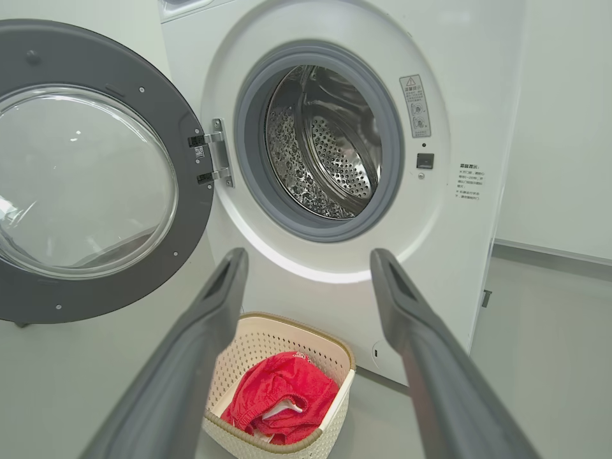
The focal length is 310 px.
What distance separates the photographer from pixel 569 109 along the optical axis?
2.449ft

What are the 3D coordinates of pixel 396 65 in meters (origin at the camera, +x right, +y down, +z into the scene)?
(0.113, -0.206, 0.392)

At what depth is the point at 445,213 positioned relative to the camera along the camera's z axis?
42.0 centimetres

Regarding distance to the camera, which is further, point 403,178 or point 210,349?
point 403,178

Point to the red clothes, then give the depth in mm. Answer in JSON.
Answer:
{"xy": [285, 395], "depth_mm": 506}

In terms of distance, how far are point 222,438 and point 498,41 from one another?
0.61 m

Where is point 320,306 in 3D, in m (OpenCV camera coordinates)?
(0.027, 0.153, 0.620)

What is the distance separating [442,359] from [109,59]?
0.55m

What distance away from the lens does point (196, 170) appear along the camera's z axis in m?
0.57

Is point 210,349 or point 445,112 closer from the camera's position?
point 210,349

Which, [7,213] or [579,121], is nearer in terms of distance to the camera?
[7,213]

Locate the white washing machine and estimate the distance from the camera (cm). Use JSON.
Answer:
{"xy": [335, 268], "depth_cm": 58.2}

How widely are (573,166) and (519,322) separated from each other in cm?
41.8

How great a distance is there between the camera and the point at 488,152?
365 mm

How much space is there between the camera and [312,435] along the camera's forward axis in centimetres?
40.6

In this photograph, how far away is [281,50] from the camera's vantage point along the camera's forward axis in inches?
18.37

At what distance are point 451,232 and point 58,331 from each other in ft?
3.41

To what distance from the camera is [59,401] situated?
0.64 meters

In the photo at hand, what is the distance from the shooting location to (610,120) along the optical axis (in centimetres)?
71.4

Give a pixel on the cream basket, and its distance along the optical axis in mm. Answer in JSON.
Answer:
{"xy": [252, 345], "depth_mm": 654}
